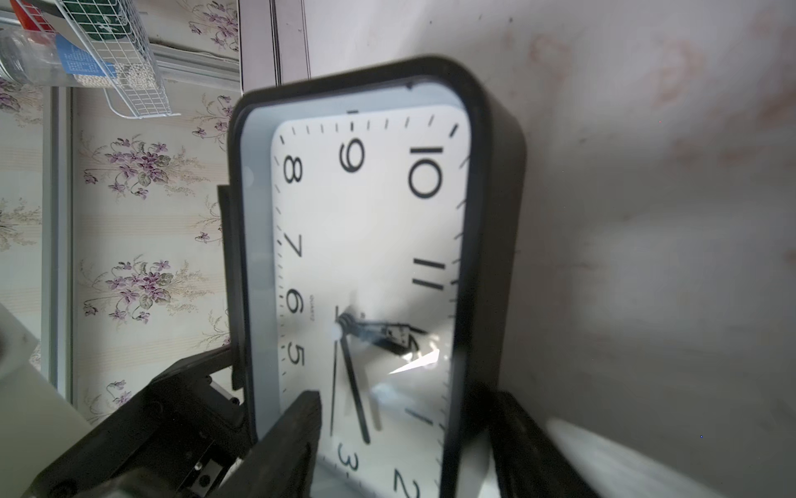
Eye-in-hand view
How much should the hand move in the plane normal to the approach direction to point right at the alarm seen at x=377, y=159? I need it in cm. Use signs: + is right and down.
-0.8, -7.2
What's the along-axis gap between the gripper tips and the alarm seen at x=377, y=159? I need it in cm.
2.4
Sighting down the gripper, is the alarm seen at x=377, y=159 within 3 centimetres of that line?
nope
